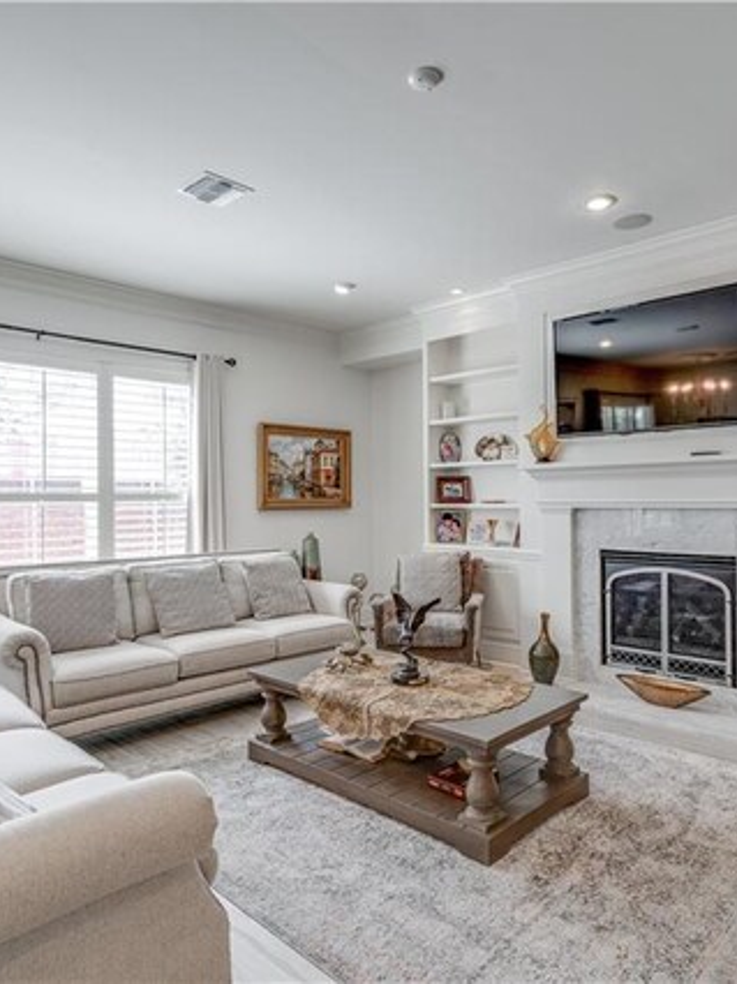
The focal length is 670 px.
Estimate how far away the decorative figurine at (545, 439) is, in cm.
459.2
